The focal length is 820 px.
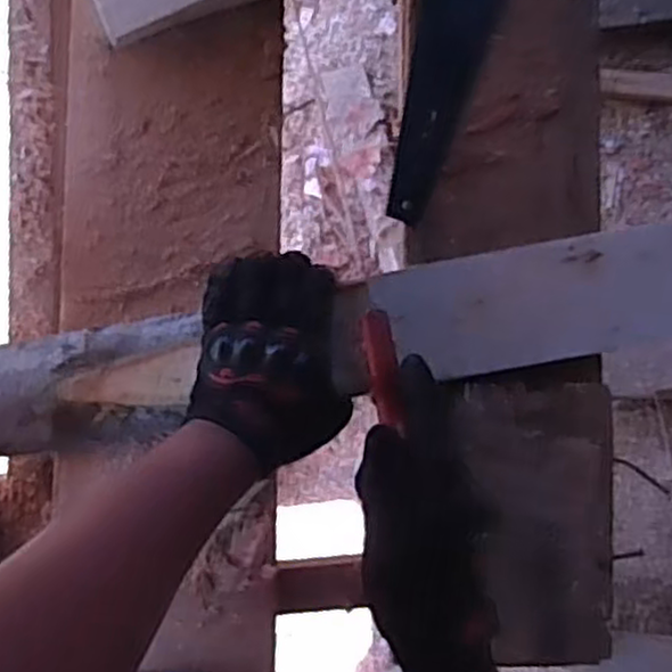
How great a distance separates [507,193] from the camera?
65.5 centimetres

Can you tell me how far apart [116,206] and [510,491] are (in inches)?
14.51

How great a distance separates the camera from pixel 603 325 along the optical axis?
2.040 feet

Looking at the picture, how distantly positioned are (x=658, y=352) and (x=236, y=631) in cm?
85.4

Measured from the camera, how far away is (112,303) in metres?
0.641

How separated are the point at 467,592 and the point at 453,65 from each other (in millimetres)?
407

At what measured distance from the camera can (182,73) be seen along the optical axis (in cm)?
65.8

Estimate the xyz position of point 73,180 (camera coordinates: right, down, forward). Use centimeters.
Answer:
(-20.4, -12.1, 65.0)

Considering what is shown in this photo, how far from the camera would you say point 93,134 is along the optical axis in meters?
0.653

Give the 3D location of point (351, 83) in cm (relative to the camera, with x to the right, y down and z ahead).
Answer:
(2.6, -40.9, 134.6)

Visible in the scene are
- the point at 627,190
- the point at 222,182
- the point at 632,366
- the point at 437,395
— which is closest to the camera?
the point at 437,395

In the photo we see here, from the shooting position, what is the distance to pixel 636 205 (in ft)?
4.405

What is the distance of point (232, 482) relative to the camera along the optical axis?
0.503 m

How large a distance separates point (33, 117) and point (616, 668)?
1.080 meters

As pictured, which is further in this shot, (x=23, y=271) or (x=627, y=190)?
(x=627, y=190)

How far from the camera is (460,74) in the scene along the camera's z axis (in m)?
0.658

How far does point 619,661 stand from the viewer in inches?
47.36

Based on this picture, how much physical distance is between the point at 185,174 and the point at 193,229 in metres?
0.044

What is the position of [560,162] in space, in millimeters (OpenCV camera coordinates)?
(179, -138, 654)

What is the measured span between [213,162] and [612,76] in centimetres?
93.2

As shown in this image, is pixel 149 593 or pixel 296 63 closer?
pixel 149 593

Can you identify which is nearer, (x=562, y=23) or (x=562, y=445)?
(x=562, y=445)

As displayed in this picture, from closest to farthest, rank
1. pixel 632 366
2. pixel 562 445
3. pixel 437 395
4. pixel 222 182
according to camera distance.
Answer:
pixel 437 395
pixel 562 445
pixel 222 182
pixel 632 366
